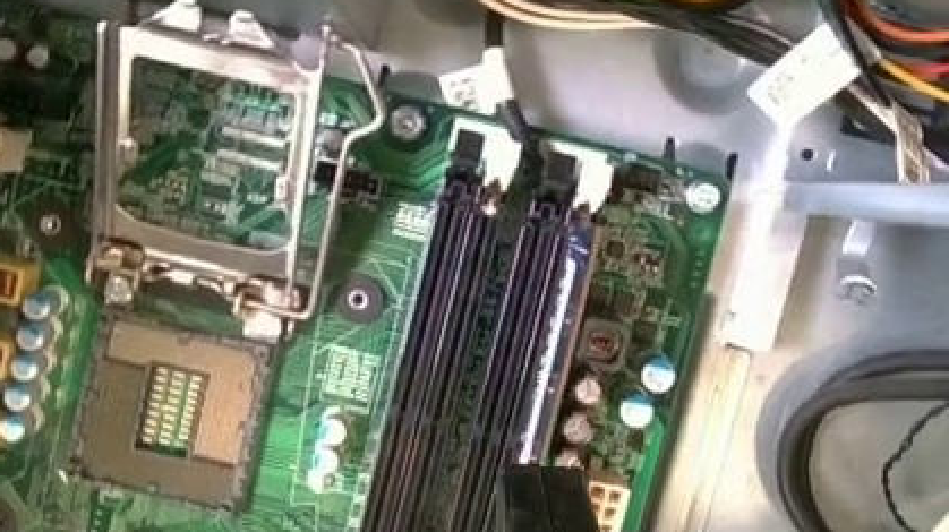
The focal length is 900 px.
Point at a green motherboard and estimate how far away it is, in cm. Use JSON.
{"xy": [16, 467], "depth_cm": 21.5}
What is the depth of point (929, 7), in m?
0.195
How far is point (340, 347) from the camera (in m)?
0.215
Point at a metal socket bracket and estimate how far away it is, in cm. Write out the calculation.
Pixel: (132, 252)
Opposite edges: (98, 148), (346, 172)
Apparent span = sqrt((346 - 98)^2 + (172 - 148)^2) = 249 px
Real span: about 5.4 cm
Distance from the camera = focal length * real span / apparent span = 900 * 5.4 / 249 = 19.5 cm
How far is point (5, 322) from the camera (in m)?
0.211
